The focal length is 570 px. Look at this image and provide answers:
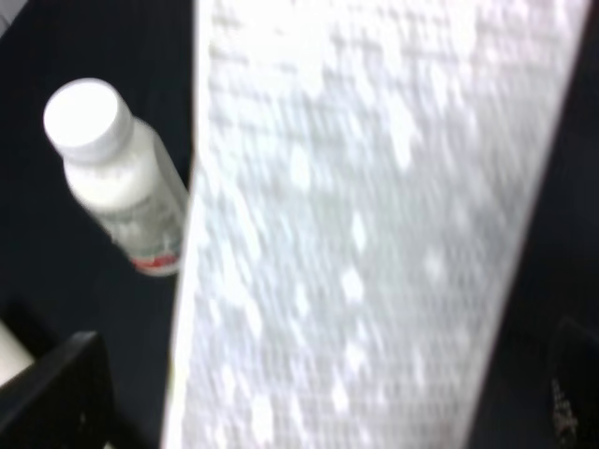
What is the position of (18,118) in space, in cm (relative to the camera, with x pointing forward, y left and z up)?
(46.6, 23.3, 8.9)

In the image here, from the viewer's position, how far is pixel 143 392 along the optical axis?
14.21 inches

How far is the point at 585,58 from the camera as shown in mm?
462

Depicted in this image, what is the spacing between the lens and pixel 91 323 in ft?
1.26

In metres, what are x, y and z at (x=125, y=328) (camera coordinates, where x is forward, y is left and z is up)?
(0.380, 0.119, -0.067)

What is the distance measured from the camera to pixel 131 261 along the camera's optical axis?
1.321ft

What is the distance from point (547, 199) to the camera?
16.04 inches

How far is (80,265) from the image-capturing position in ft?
1.32

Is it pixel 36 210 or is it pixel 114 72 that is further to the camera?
pixel 114 72

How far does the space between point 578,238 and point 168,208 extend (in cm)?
27.6

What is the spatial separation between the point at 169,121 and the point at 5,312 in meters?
0.18

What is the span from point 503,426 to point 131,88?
37.4cm

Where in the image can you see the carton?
(374,234)

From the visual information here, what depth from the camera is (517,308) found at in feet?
1.22

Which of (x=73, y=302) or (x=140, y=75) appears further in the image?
(x=140, y=75)

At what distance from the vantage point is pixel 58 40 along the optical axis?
501mm

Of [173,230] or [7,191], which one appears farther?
[7,191]

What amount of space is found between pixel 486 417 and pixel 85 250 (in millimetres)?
290
